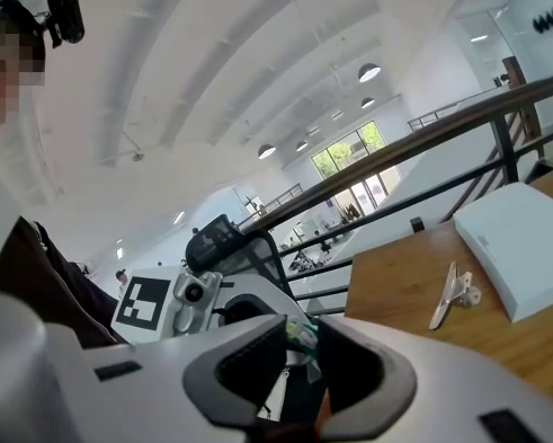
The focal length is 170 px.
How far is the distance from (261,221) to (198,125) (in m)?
4.405

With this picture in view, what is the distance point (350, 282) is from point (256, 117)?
5.576m

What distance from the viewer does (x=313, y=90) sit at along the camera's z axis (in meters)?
4.446

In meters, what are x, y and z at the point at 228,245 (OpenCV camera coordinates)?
(-0.230, 0.110, 0.793)

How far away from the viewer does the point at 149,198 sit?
3.902m

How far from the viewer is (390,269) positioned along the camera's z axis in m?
0.408

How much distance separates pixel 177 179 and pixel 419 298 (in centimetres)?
536.4

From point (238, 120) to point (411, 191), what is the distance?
4.709 metres

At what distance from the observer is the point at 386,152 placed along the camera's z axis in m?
0.505

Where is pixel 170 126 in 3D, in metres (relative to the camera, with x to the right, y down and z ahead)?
(-2.443, -2.135, 3.352)

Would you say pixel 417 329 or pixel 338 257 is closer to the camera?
pixel 417 329

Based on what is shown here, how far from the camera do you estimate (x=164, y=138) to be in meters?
3.564

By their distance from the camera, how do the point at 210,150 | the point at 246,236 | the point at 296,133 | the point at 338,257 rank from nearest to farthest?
the point at 246,236
the point at 338,257
the point at 210,150
the point at 296,133

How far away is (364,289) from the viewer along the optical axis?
0.415 m

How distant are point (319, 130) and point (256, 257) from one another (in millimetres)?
6592

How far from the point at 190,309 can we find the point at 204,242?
2.434 ft

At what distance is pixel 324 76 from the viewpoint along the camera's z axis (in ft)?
13.036

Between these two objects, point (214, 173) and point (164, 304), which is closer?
point (164, 304)

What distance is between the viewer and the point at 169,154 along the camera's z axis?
4.175 meters

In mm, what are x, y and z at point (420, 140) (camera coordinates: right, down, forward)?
(481, -289, 426)

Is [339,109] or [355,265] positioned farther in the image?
[339,109]

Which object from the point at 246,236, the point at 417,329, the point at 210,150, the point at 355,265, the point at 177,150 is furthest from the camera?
the point at 210,150

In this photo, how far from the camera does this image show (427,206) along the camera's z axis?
162.3cm
